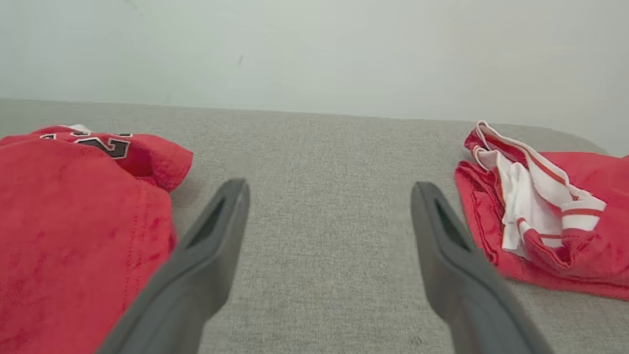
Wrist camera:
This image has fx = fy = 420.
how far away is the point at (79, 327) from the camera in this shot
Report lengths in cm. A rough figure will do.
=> about 19 cm
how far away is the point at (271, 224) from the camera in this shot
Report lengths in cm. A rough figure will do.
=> about 27 cm
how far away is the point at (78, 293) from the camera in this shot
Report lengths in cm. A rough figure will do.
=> about 20 cm
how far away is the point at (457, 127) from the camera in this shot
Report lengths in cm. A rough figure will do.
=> about 42 cm
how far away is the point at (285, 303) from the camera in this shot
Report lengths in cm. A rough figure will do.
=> about 23 cm
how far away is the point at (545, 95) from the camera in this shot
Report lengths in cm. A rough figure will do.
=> about 62 cm
